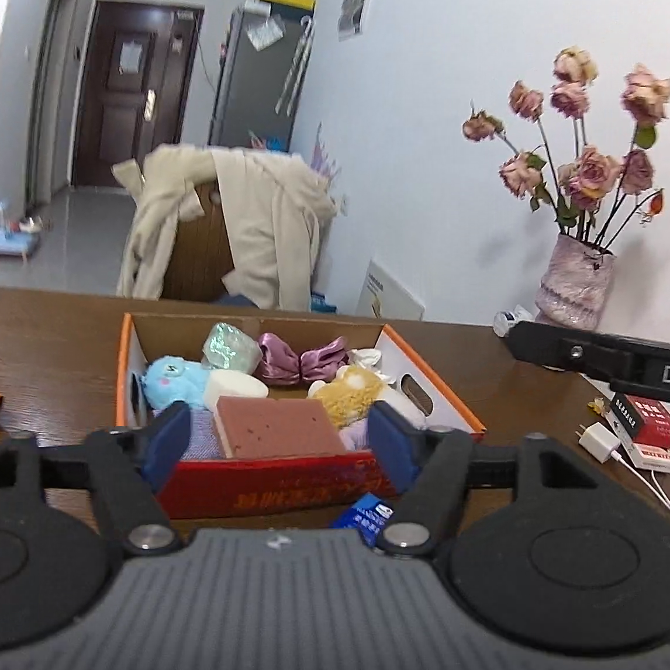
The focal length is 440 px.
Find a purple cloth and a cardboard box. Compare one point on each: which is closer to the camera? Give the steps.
Purple cloth: at (280, 366), depth ≈ 47.9 cm
Cardboard box: at (202, 488), depth ≈ 29.7 cm
Depths: 29.7 < 47.9
Closer to the camera: cardboard box
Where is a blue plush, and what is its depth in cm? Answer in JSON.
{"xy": [173, 380], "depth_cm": 41.3}
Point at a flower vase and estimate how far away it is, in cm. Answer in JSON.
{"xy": [576, 282], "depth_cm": 61.4}
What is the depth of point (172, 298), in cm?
113.3
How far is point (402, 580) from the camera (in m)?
0.049
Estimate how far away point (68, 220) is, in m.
3.234
